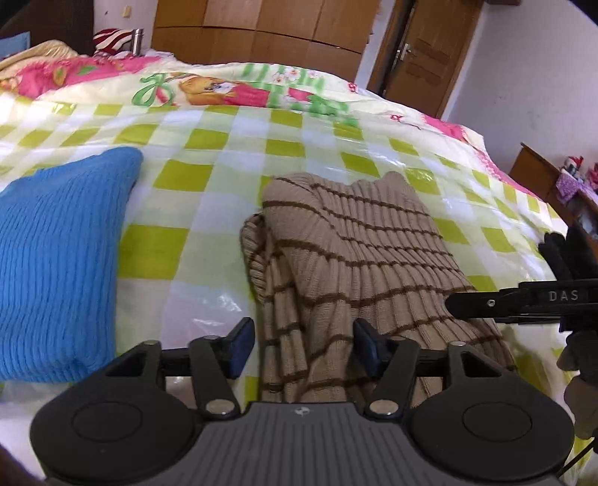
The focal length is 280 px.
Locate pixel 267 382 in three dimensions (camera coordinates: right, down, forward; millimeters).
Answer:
(-18, 64, 136)

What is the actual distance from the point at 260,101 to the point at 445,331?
492 mm

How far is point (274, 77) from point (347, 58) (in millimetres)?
1404

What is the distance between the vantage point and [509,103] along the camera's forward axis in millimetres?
1564

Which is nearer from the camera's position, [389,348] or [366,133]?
[389,348]

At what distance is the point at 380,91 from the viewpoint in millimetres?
2243

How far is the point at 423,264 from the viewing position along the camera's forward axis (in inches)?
8.26

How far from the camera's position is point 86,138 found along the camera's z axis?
290 mm

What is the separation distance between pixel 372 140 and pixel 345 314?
1.344 ft

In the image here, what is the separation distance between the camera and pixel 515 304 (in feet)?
0.472

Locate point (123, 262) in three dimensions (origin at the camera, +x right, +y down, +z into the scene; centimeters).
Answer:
(-12.8, 0.1, 17.1)

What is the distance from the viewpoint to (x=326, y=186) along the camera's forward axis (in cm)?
24.1

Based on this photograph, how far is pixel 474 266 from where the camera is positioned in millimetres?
290

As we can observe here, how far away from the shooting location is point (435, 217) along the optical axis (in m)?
0.351

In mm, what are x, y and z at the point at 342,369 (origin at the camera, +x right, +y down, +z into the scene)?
(19, 51, 124)

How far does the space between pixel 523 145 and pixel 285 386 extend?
5.847ft

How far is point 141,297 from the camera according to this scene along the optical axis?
0.513ft

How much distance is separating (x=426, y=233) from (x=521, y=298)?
0.122 meters

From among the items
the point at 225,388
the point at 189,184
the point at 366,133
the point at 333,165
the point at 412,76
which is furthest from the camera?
the point at 412,76

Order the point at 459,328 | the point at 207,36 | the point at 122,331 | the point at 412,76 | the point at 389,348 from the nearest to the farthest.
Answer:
the point at 389,348 → the point at 122,331 → the point at 459,328 → the point at 207,36 → the point at 412,76

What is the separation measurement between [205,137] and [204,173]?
0.355ft

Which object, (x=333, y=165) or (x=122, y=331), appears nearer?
(x=122, y=331)
